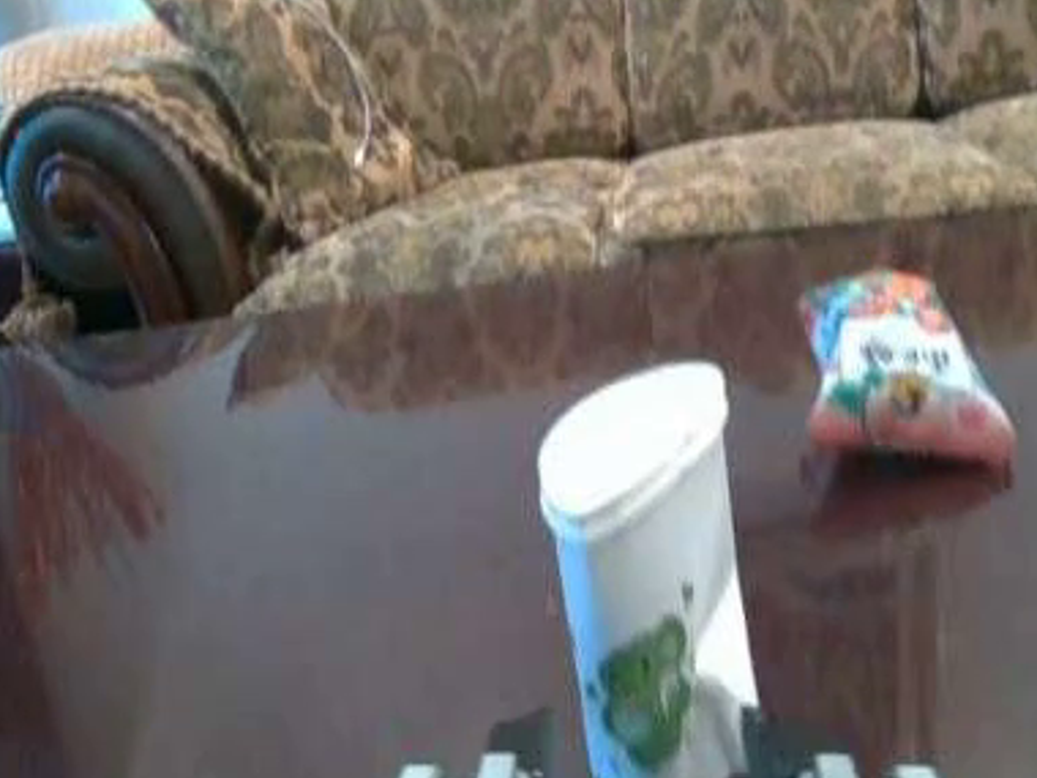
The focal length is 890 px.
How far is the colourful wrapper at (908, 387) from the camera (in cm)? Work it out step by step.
Actual size: about 8.1 cm
Edge pixels: (908, 274), (908, 451)
Size in the image = 451 - 274 = 177 px
Distance = focal length * actual size / size in the image = 890 * 8.1 / 177 = 40.7 cm
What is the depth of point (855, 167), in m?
1.156
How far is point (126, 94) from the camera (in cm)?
124.7
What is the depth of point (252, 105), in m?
1.340
